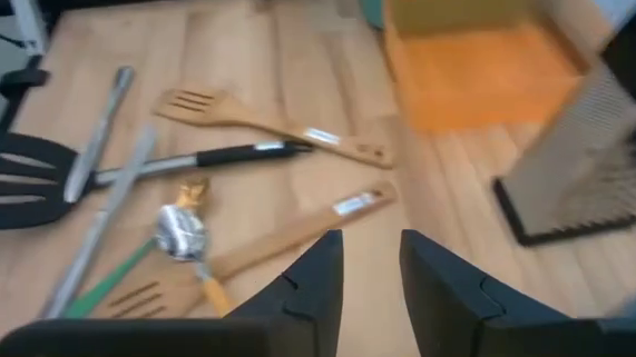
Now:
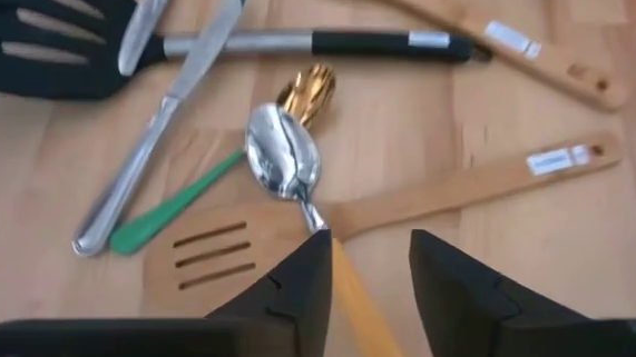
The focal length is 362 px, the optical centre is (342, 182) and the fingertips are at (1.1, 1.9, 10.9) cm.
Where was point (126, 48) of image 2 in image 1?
[71, 184]
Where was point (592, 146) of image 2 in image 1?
[374, 191]
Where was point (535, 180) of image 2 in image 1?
[342, 218]
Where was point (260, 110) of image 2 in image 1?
[162, 209]
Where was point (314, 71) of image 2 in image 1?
[195, 180]
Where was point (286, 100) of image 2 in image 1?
[179, 200]
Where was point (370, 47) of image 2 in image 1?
[231, 158]
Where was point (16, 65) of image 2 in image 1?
out of view
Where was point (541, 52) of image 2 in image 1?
[341, 141]
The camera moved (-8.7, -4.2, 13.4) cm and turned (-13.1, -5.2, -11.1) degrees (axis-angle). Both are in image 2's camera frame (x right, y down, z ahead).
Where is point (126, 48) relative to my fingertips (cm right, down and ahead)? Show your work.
Match in image 1: (71, 184)
Lens distortion: small
With the camera's turn undone = (71, 184) rotated by (13.1, 5.2, 11.1) degrees = (122, 54)
Disparity in y = 54 - 48 = 6 px, too small to triangulate
Depth by eye: about 25.2 cm
Right of the camera: about -15.2 cm
Down from the camera: about -9.4 cm
Offset = (right, down, depth) - fingertips = (-15.2, -9.4, 25.2) - (1.1, 1.9, 10.9) = (-16.3, -11.3, 14.3) cm
Between the fingers? no
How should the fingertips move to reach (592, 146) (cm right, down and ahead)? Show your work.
Match in image 1: (374, 191)
Lens distortion: small
With the camera's turn undone = (374, 191) rotated by (13.1, 5.2, 11.1) degrees = (414, 117)
Disparity in x = 414 - 592 = -178 px
Pixels from centre = 414 - 342 = 72 px
Depth = (focal length * move right - pixels from centre * move ahead) / disparity = (362 * (-8.7) - 72 * 13.4) / (-178) = (-3149.4 - 964.8) / (-178) = -4114.2 / (-178) = 23.1 cm
Right of the camera = (x - centre x) * depth / focal length = (592 - 342) * 23.1 / 362 = 16.0 cm
Down from the camera = (y - centre y) * depth / focal length = (146 - 182) * 23.1 / 362 = -2.3 cm
Offset = (right, down, depth) - fingertips = (16.0, -2.3, 23.1) - (1.1, 1.9, 10.9) = (14.9, -4.2, 12.2) cm
Between the fingers? no
